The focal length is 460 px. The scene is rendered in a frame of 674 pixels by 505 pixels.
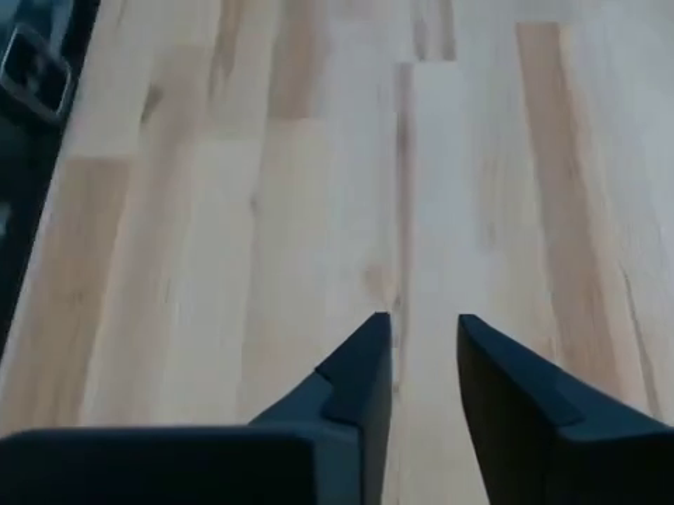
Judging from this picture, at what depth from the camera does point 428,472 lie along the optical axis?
227 millimetres

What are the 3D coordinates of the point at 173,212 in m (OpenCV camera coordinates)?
(-0.102, -0.025, 0.297)

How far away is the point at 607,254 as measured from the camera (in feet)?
0.824

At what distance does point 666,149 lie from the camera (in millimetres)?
269

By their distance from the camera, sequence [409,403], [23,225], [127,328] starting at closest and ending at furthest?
[409,403] → [127,328] → [23,225]

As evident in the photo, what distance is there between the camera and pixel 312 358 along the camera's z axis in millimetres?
254

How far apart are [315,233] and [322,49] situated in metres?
0.144

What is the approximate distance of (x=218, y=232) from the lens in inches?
11.35

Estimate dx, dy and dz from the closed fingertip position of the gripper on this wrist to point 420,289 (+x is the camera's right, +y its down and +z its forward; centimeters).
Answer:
(2.7, 0.3, 15.2)

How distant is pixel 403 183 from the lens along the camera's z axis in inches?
11.18

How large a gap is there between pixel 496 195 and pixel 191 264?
0.190 meters

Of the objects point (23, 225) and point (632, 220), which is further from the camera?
point (23, 225)

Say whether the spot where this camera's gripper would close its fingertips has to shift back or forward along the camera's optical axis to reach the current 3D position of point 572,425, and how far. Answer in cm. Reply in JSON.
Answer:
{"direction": "back", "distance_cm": 5.3}

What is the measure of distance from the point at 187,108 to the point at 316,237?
0.136 m

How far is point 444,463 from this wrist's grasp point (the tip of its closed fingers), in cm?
15.3

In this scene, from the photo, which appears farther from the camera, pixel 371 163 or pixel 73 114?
pixel 73 114

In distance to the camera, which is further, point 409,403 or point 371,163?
point 371,163

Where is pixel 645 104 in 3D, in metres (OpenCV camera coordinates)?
(0.206, -0.099, 0.282)

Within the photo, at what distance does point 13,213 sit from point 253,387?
19.8 centimetres

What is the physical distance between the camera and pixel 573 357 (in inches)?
9.25

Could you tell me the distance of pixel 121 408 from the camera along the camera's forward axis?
0.259 m

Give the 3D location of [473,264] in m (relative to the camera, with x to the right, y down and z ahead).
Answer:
(0.081, 0.007, 0.260)

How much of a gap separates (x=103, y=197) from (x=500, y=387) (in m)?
0.300

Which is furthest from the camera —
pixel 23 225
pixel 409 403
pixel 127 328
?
pixel 23 225

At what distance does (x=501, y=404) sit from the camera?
0.238 ft

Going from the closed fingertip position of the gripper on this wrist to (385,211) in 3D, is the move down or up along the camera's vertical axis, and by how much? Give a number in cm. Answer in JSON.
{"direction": "up", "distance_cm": 4.4}

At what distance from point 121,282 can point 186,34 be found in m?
0.193
